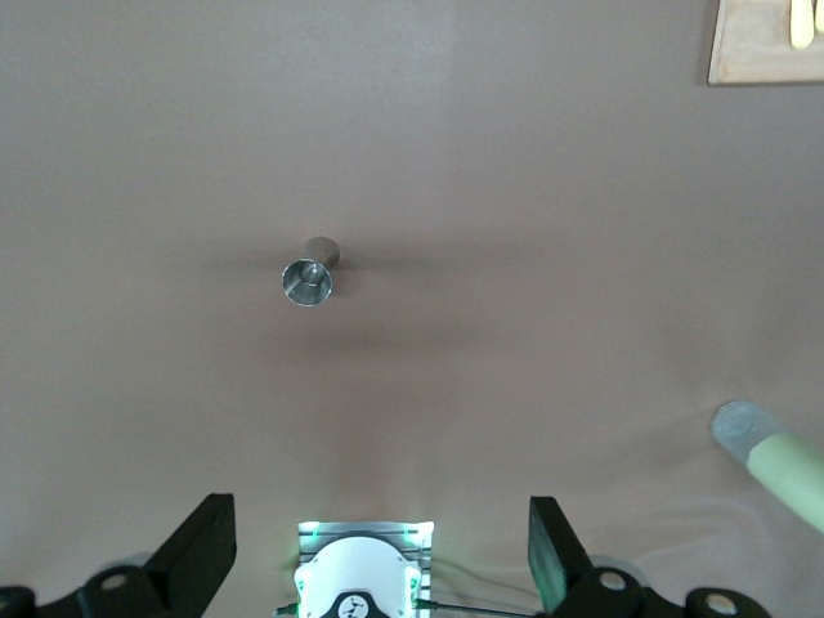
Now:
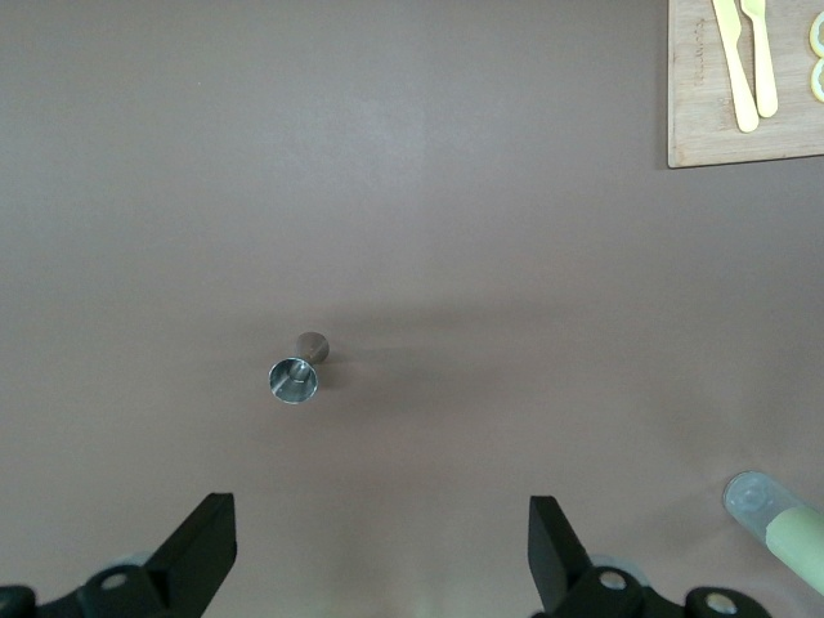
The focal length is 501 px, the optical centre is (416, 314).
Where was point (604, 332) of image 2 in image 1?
[619, 256]
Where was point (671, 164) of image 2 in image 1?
[712, 80]
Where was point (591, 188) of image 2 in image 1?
[625, 101]
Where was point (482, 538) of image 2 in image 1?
[478, 449]
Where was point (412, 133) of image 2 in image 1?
[442, 24]
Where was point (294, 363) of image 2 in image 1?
[306, 266]
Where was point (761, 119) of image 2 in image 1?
[816, 34]
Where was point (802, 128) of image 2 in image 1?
out of view
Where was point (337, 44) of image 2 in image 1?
out of view
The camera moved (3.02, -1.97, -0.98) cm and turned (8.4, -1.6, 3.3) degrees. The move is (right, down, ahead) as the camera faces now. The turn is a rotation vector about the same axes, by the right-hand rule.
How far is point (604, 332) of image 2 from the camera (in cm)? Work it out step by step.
Same point in image 1: (619, 256)
Lens distortion: small
With the camera's turn undone = (619, 256) rotated by (-8.4, 1.6, -3.3) degrees = (632, 317)
Parallax in x = 632 - 604 = 28 px
Pixels from centre = 632 - 416 = 216 px
Depth = (focal length × move right - pixels from centre × move ahead) / parallax = (501 × 3.02 - 216 × (-0.98)) / 28 = (1513.02 - (-211.68)) / 28 = 1724.7 / 28 = 61.6 cm
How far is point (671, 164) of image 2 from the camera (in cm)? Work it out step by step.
Same point in image 1: (712, 80)
Lens distortion: small
With the camera's turn undone = (712, 80) rotated by (-8.4, 1.6, -3.3) degrees = (702, 145)
Parallax in x = 702 - 671 = 31 px
Pixels from centre = 702 - 416 = 286 px
Depth = (focal length × move right - pixels from centre × move ahead) / parallax = (501 × 3.02 - 286 × (-0.98)) / 31 = (1513.02 - (-280.28)) / 31 = 1793.3 / 31 = 57.8 cm
